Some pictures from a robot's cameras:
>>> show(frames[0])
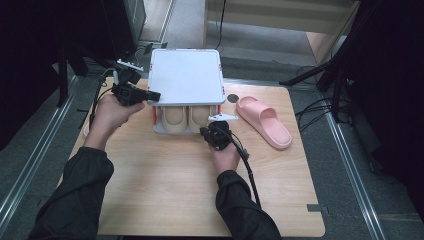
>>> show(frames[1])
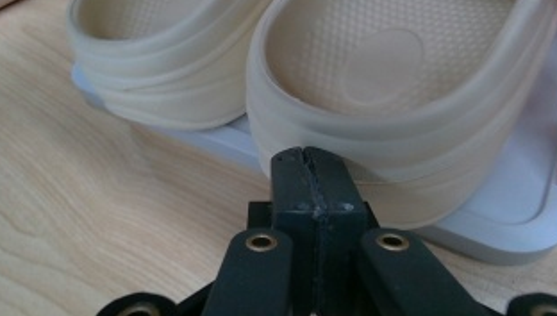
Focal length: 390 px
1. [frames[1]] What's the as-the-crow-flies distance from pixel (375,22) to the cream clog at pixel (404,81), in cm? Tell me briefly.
Around 3.0 cm, point to point.
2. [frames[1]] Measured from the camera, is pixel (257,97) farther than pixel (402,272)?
Yes
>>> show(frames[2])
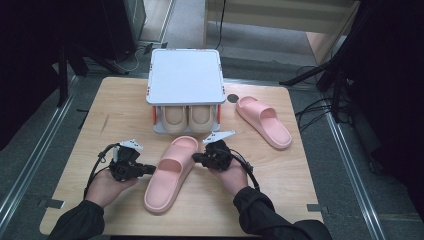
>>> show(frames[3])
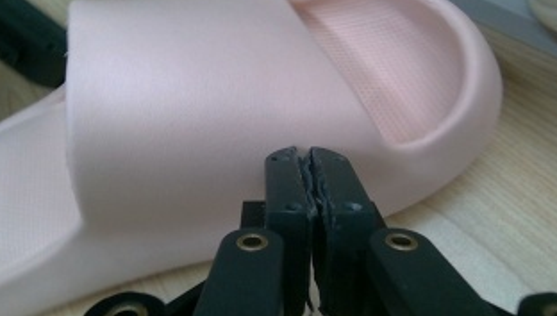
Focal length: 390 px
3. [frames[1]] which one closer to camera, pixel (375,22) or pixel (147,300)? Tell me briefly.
Pixel (147,300), by the look of it.
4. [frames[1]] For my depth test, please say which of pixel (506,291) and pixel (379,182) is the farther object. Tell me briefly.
Farther: pixel (506,291)
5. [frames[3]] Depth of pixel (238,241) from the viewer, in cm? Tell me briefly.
7.2 cm.
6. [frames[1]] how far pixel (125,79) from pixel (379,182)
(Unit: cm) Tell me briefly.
Roughly 10.1 cm in a straight line.
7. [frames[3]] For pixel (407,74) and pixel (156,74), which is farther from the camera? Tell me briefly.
It would be pixel (407,74).
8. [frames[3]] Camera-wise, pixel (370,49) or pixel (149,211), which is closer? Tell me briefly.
Going with pixel (149,211).
